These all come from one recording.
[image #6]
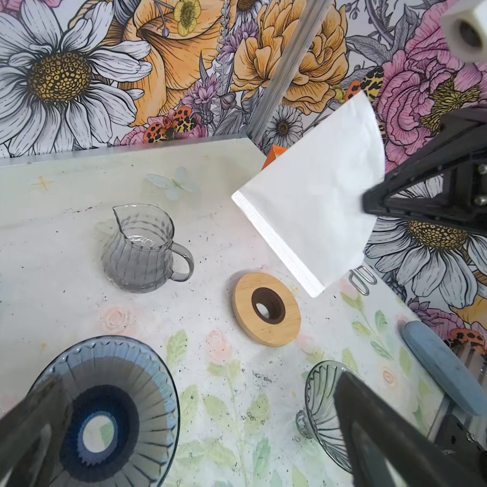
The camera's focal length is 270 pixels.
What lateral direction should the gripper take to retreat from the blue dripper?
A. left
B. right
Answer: B
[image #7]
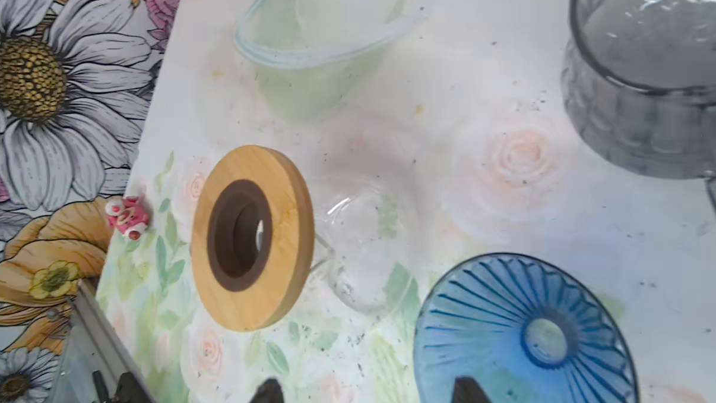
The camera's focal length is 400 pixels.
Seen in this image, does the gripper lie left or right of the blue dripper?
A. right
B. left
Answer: B
